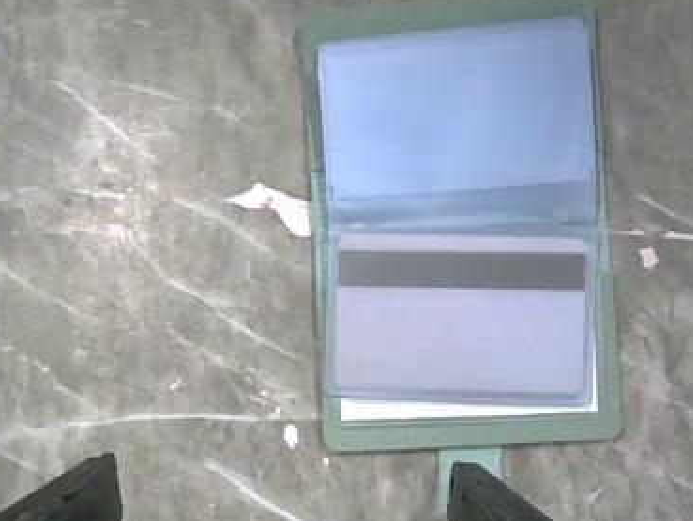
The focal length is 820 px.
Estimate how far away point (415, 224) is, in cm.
29.0
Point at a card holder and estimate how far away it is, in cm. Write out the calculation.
Location: (455, 118)
Opposite edges: (312, 244), (605, 224)
Span in the image = sqrt((605 - 312)^2 + (244 - 224)^2) = 294 px
True span ≈ 10.3 cm
Distance from the camera = focal length * true span / span in the image = 820 * 10.3 / 294 = 28.7 cm
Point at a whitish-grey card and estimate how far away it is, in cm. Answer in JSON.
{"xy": [459, 330], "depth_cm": 28.8}
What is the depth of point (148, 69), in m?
0.308
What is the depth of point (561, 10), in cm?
29.5
